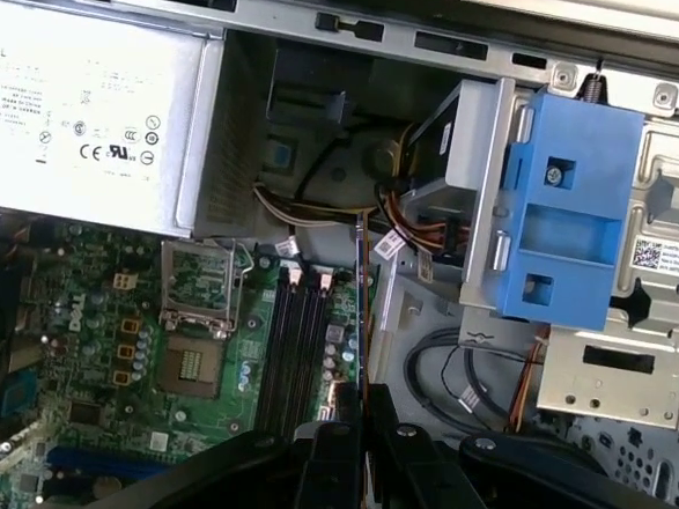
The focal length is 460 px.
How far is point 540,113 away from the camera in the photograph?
0.545ft

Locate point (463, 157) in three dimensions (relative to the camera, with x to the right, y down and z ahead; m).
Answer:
(0.047, -0.037, 0.175)

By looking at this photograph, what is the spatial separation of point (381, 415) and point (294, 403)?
19.7 centimetres

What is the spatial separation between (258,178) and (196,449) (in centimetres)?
19.6

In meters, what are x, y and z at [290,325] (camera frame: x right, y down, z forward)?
(-0.034, 0.049, 0.314)

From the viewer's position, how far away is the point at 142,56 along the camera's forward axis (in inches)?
6.70

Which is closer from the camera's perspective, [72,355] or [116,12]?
[116,12]

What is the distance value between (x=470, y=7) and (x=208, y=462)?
0.163 meters

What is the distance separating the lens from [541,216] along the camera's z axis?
172 millimetres

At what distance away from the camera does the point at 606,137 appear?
6.58 inches

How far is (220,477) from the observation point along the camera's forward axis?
91 mm

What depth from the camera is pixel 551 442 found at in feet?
0.967

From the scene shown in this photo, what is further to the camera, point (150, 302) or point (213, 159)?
point (150, 302)

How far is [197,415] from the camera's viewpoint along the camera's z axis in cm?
31.8

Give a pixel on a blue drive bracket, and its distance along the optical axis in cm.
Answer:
(562,216), 17.3 cm

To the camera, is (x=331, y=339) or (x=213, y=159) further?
(x=331, y=339)

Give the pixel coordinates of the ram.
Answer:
(361, 310)

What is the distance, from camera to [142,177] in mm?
172

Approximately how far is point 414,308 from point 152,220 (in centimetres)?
21.3
